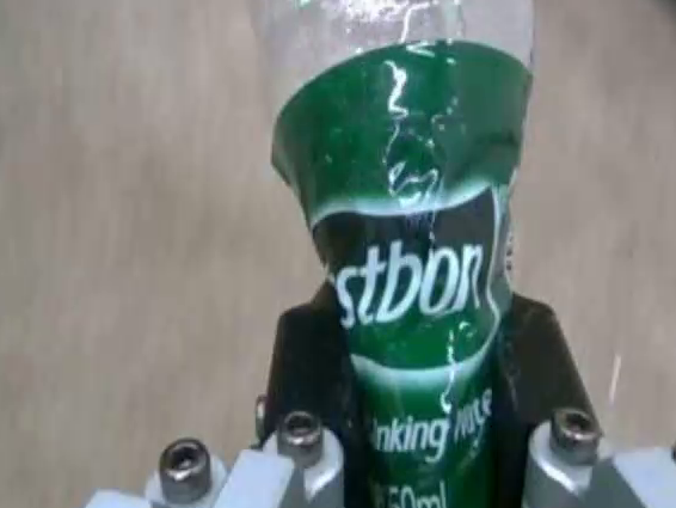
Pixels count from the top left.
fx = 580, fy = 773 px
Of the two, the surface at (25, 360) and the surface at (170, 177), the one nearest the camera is the surface at (25, 360).
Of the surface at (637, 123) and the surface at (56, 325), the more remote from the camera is the surface at (637, 123).
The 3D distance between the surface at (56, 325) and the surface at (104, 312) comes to 2.8 centimeters.
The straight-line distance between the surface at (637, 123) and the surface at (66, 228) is 58.7 centimeters.
